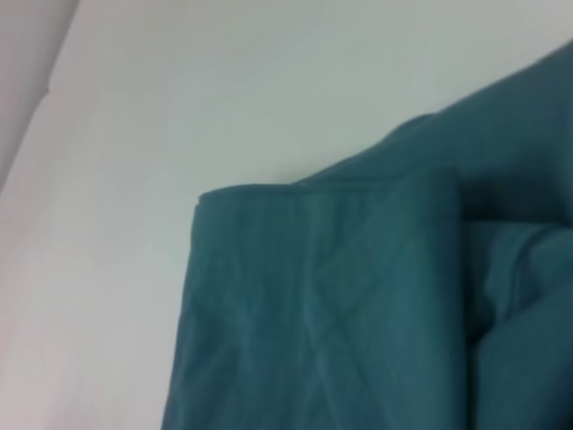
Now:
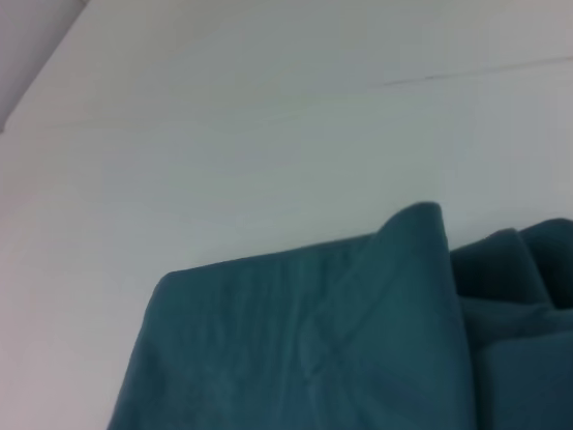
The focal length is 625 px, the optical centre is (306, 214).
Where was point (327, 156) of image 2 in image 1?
[377, 12]
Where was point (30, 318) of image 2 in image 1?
[110, 254]
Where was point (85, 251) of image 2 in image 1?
[149, 178]
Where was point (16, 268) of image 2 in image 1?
[88, 212]
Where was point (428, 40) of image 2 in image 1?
out of view
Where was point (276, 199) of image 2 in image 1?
[330, 72]
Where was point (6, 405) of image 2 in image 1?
[104, 338]
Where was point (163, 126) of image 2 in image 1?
[201, 38]
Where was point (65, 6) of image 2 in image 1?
out of view
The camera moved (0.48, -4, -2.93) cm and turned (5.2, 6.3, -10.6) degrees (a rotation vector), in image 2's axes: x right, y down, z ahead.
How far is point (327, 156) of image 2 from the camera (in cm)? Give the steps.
Match in image 1: (377, 12)
Lens distortion: small
Corrected for the turn = (377, 12) rotated by (-5.2, -6.3, 10.6) degrees = (337, 84)
Disparity in y = 84 − 156 = -72 px
Pixels from centre = 84 − 214 = -130 px
Depth = (focal length × move down − pixels from centre × move ahead) / disparity = (625 × (-4) − (-130) × (-2.93)) / (-72) = (-2500 − 380.9) / (-72) = -2880.9 / (-72) = 40.0 cm
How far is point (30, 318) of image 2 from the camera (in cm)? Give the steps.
Match in image 1: (110, 254)
Lens distortion: small
Corrected for the turn = (110, 254) rotated by (-5.2, -6.3, 10.6) degrees = (20, 269)
Disparity in y = 269 − 318 = -49 px
Pixels from centre = 269 − 214 = 55 px
Depth = (focal length × move down − pixels from centre × move ahead) / disparity = (625 × (-4) − 55 × (-2.93)) / (-49) = (-2500 − (-161.15)) / (-49) = -2338.85 / (-49) = 47.7 cm
